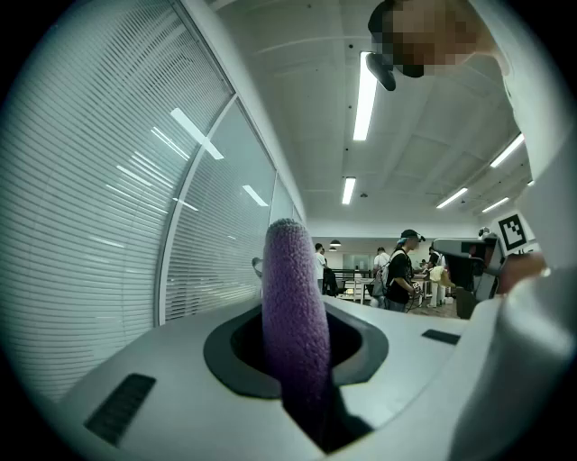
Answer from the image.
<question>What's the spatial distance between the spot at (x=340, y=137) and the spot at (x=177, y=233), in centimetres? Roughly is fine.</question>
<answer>Roughly 319 centimetres.</answer>
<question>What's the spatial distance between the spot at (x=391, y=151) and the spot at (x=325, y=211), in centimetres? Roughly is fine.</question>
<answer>Roughly 286 centimetres.</answer>
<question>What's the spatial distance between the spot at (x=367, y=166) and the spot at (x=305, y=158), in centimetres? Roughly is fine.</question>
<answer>Roughly 177 centimetres.</answer>
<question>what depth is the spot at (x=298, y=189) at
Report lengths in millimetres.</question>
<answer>Roughly 3435 millimetres.</answer>
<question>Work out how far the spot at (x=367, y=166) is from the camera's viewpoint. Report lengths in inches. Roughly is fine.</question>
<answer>Roughly 130 inches.</answer>
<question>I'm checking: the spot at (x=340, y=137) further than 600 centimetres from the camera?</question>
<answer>Nope.</answer>
